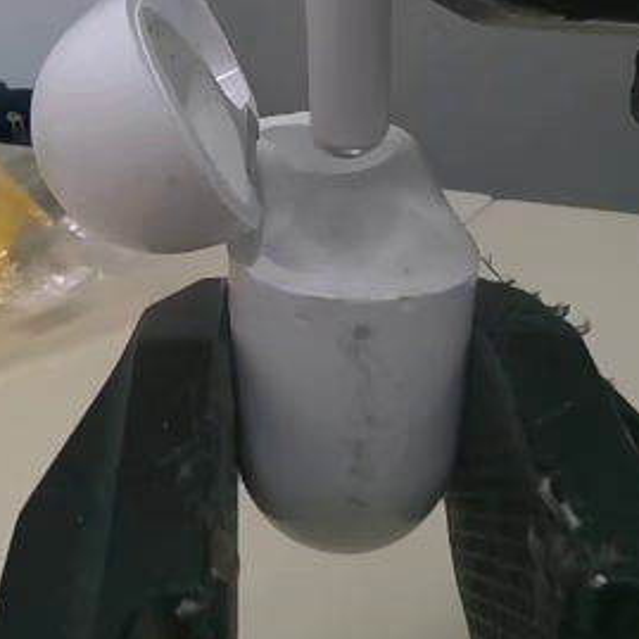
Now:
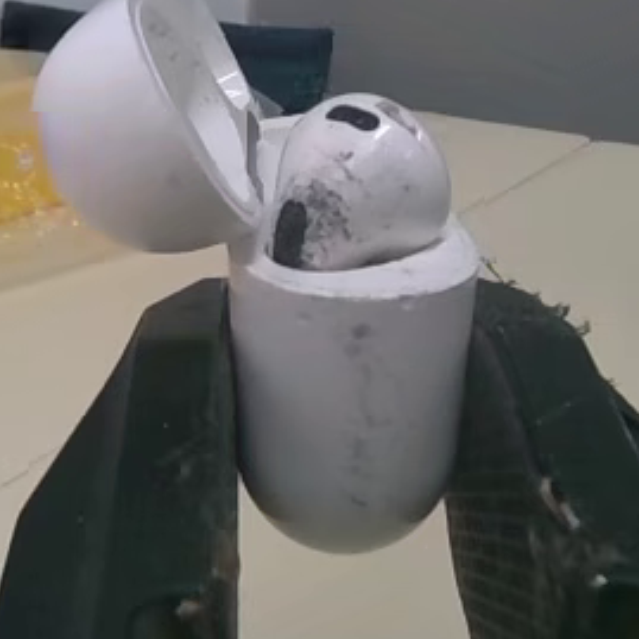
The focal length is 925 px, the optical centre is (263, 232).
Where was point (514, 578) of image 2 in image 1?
on the gripper
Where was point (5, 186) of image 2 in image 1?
out of view
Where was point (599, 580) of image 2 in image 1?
on the gripper
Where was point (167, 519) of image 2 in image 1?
on the gripper
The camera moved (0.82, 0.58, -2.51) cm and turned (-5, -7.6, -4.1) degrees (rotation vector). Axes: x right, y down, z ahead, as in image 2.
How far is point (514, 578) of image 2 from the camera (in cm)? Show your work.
Match in image 1: it moves with the camera, so can't triangulate
Depth by eye ~ 6.6 cm
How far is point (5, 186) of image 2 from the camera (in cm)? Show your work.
Match in image 1: out of view, so can't triangulate
Depth by eye ~ 49.9 cm
